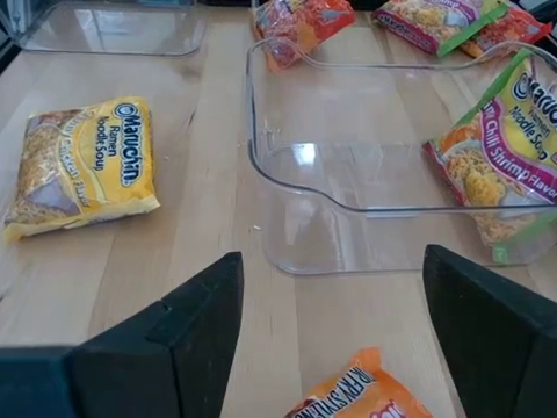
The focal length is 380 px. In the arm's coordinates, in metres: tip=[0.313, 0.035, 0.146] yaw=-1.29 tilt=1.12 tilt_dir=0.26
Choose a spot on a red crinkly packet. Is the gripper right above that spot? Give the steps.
Red crinkly packet: at (345, 395)
Spot straight below the gripper: (301, 406)
Gap right in the image: about 0.022 m
Gap up in the image: about 0.004 m
Image right, in the arm's axes = (cos(yaw), sin(yaw)) = (cos(-1.29), sin(-1.29)) = (0.277, -0.961)
Image up, in the arm's axes = (-sin(yaw), cos(yaw)) = (0.961, 0.277)
Move = gap right * image right + gap up * image up = 0.022 * (0.277, -0.961) + 0.004 * (0.961, 0.277) = (0.010, -0.020) m
Goal = tip + move = (0.313, 0.035) + (0.010, -0.020) = (0.323, 0.015) m
Distance to move = sqrt(0.010^2 + (-0.020)^2) = 0.022 m
Lined up (within 0.02 m)? 0.022 >= 0.02, so no
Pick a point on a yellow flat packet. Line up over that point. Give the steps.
Yellow flat packet: at (82, 168)
Spot straight below the gripper: (301, 406)
Gap right in the image: about -0.166 m
Gap up in the image: about 0.160 m
Image right, in the arm's axes = (cos(yaw), sin(yaw)) = (cos(-1.29), sin(-1.29)) = (0.277, -0.961)
Image up, in the arm's axes = (-sin(yaw), cos(yaw)) = (0.961, 0.277)
Move = gap right * image right + gap up * image up = -0.166 * (0.277, -0.961) + 0.160 * (0.961, 0.277) = (0.108, 0.204) m
Goal = tip + move = (0.313, 0.035) + (0.108, 0.204) = (0.421, 0.239) m
Distance to move = sqrt(0.108^2 + 0.204^2) = 0.231 m
Lined up before the move (within 0.02 m)? 0.231 >= 0.02, so no
